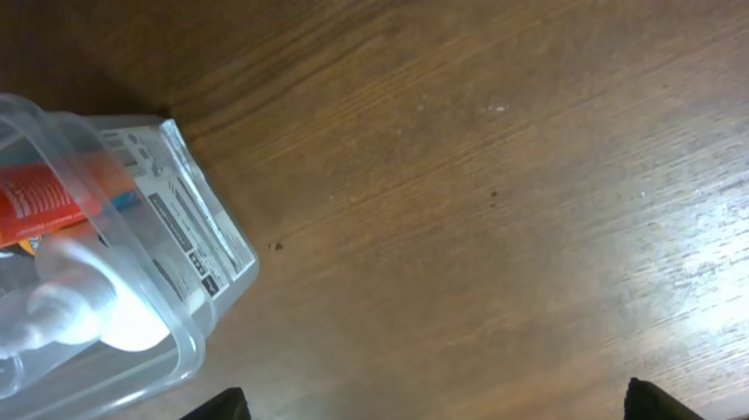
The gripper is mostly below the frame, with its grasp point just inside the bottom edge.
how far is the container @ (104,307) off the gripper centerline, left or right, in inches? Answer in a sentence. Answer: Taken left-right from the claw, the container @ (104,307) is located 4.9 inches to the left.
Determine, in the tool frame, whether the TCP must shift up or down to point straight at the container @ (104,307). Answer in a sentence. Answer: In the gripper's own frame, pointing straight at the container @ (104,307) requires the gripper to move down.
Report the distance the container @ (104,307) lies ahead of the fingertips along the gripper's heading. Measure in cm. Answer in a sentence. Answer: Along the tool axis, the container @ (104,307) sits beyond the tool tip by 7.8 centimetres.
